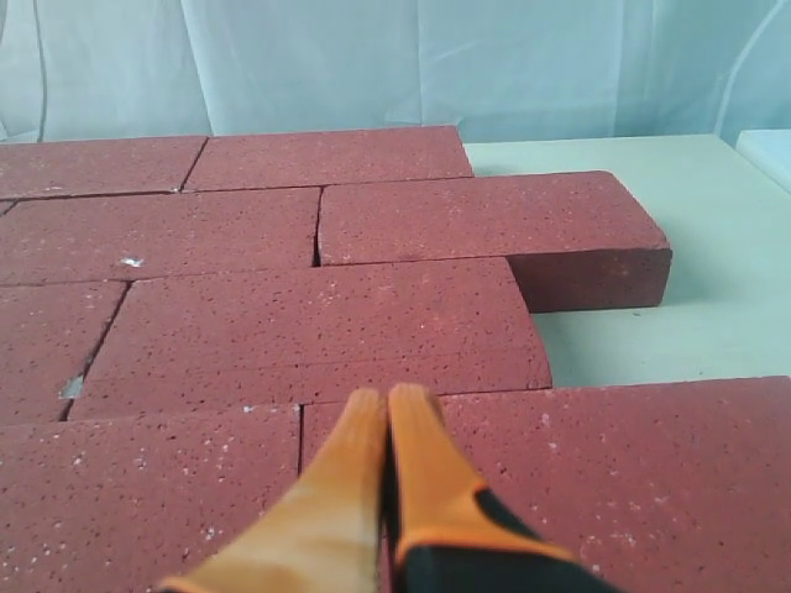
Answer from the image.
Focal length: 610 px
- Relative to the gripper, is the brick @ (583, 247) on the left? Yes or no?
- No
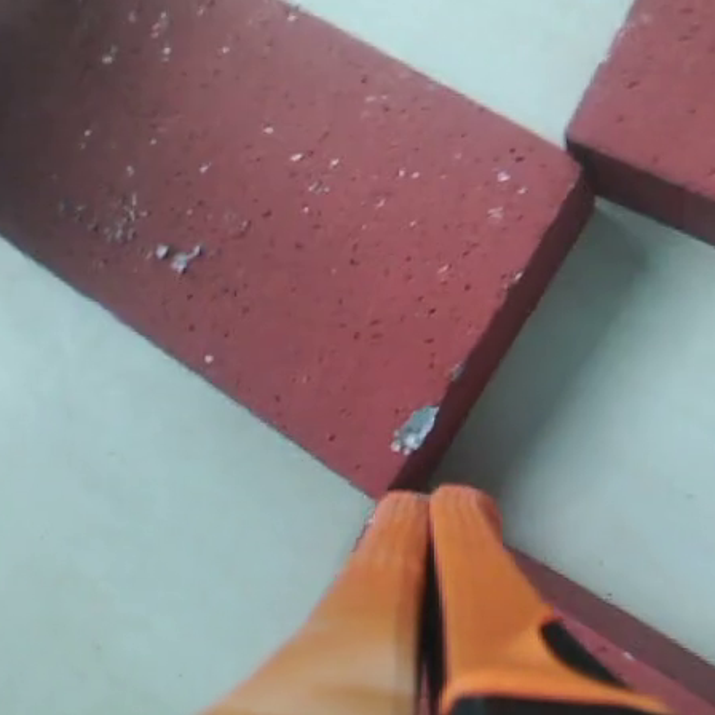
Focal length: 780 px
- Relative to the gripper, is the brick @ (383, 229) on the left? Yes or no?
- Yes
